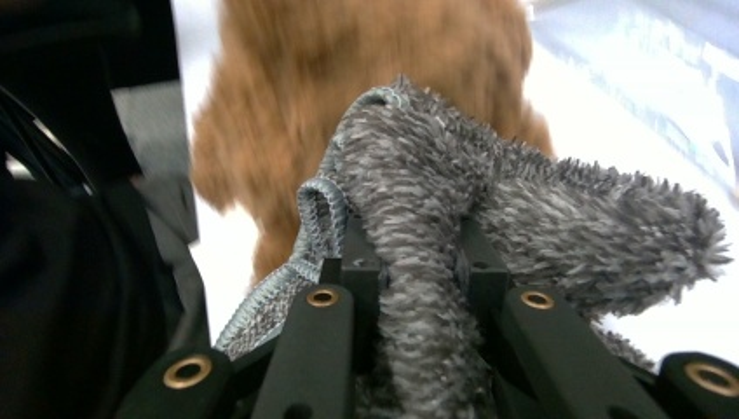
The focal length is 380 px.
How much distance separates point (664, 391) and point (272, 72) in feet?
0.616

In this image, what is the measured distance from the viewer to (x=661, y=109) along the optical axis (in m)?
0.251

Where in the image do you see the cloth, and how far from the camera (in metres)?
(436,227), 0.086 metres

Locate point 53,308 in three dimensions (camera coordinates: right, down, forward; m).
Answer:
(-0.214, 0.067, 0.254)

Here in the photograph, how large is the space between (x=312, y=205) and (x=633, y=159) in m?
0.216

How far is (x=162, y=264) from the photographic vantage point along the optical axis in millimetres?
340

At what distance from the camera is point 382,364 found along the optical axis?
69 mm

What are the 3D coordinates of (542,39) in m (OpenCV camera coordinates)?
(0.147, -0.144, 0.319)

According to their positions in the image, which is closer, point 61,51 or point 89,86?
point 61,51

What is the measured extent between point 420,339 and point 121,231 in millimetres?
359

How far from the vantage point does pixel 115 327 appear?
0.923ft

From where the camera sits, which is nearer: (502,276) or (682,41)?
(502,276)

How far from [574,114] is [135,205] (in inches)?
15.71

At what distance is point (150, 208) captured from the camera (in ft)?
1.266

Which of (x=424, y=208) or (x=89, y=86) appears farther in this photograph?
(x=89, y=86)

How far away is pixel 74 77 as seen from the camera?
1.331 feet

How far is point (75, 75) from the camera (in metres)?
0.406

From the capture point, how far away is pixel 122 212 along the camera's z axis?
0.365 m
